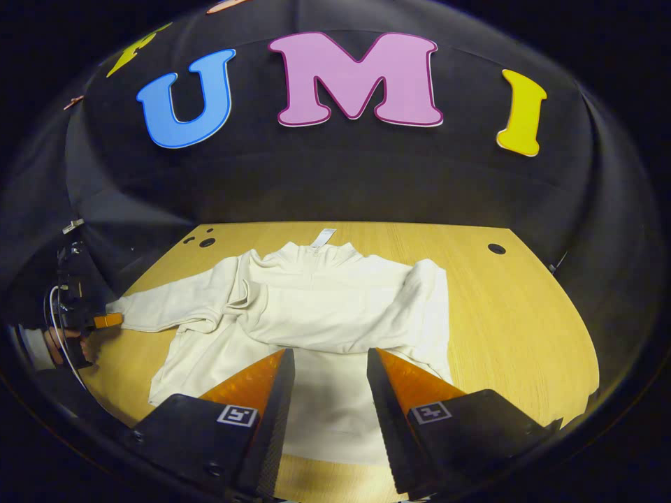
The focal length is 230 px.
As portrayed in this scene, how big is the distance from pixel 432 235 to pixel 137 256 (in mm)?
1008

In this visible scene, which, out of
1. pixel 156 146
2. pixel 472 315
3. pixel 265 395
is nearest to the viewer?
pixel 265 395

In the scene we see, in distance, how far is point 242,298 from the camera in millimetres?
333

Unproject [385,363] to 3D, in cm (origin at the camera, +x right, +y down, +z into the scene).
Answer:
(3.2, 7.8, 12.0)

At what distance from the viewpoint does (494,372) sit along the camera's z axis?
231 mm

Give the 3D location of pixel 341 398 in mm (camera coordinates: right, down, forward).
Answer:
(10, 213, 229)

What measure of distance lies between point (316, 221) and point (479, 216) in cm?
52.4

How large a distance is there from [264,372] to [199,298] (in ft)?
1.209

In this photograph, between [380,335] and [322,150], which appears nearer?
[380,335]

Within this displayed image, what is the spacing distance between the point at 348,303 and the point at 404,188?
381mm

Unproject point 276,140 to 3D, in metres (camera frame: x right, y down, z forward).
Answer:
(-0.138, -0.303, 0.465)

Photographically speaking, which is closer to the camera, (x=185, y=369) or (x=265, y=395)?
(x=265, y=395)

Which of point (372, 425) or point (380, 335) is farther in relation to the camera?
point (380, 335)

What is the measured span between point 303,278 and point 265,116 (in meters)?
0.429

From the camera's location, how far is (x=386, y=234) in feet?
2.043

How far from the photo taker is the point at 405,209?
61.9 centimetres

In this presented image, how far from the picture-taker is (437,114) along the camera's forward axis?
37.6 centimetres

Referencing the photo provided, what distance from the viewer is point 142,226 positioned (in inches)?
22.29

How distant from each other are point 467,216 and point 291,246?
0.542 metres

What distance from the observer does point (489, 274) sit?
1.444 ft

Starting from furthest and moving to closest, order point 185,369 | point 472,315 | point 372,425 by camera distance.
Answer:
point 472,315, point 185,369, point 372,425

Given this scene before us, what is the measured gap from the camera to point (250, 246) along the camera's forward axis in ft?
1.957

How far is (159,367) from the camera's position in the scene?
0.794ft
